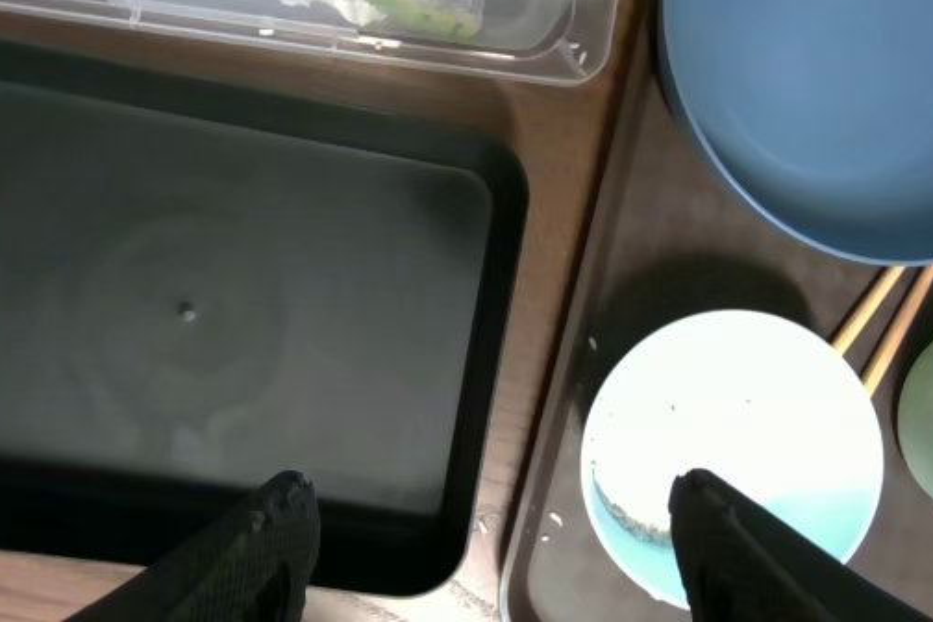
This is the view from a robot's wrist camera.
### Which way should the camera pan to push the black tray at (208, 258) further from the centre of the view, right or left?
right

### Drag the black tray at (208, 258) horizontally toward the nearest side edge of the frame. Which of its sides is at the front, right or left?
left

